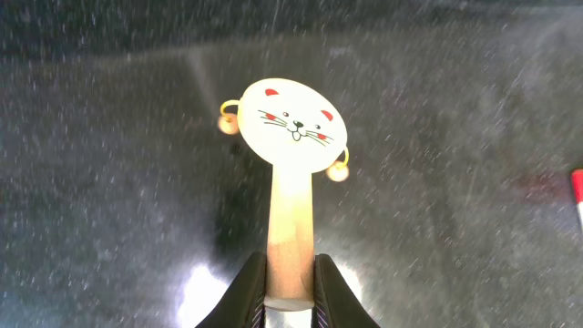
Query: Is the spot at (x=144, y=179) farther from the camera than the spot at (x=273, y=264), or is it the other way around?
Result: When the spot at (x=144, y=179) and the spot at (x=273, y=264) are compared by camera distance, the farther is the spot at (x=144, y=179).
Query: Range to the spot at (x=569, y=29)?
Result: The spot at (x=569, y=29) sits 26.3 centimetres from the camera.
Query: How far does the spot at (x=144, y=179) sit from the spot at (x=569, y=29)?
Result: The segment joining the spot at (x=569, y=29) and the spot at (x=144, y=179) has a length of 37.3 centimetres.
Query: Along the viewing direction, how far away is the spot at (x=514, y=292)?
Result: From the viewpoint of this photo, the spot at (x=514, y=292) is 22.7 centimetres away.
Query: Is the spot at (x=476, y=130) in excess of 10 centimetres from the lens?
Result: yes
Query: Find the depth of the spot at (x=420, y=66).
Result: In this image, the depth of the spot at (x=420, y=66) is roughly 23.9 centimetres.
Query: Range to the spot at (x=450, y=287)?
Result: From the viewpoint of this photo, the spot at (x=450, y=287) is 22.0 centimetres away.
